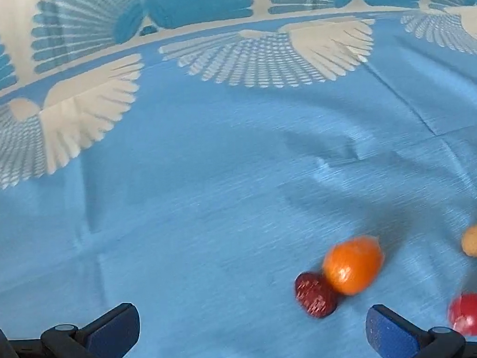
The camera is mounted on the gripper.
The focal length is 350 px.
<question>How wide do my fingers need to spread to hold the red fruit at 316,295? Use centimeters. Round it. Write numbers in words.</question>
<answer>Two centimetres.</answer>
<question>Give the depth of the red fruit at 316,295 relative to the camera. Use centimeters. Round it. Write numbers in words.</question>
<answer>Twenty-one centimetres.</answer>
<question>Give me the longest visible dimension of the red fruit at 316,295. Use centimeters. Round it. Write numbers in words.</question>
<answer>Three centimetres.</answer>
